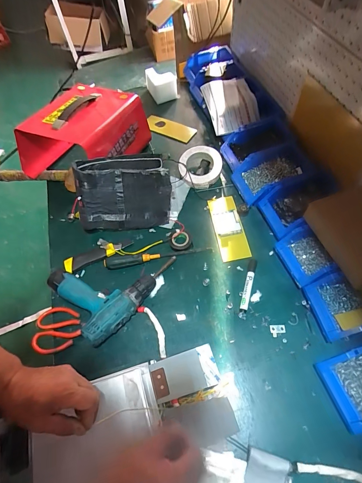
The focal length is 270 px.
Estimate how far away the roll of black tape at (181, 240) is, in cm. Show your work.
Edges: (168, 242), (192, 242)
Real span across the view ≈ 5.9 cm
Span in the image = 192 - 168 = 24 px
Depth = focal length × real span / span in the image = 270 × 5.9 / 24 = 66.4 cm
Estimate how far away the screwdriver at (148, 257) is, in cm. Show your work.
Edges: (103, 264), (212, 248)
Real span across the view ≈ 26.5 cm
Span in the image = √((212 - 103)² + (264 - 248)²) = 110 px
Depth = focal length × real span / span in the image = 270 × 26.5 / 110 = 65.0 cm
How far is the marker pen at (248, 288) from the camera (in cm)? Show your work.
Edges: (254, 259), (241, 317)
Real span across the view ≈ 13.4 cm
Span in the image = √((254 - 241)² + (317 - 259)²) = 59 px
Depth = focal length × real span / span in the image = 270 × 13.4 / 59 = 61.3 cm
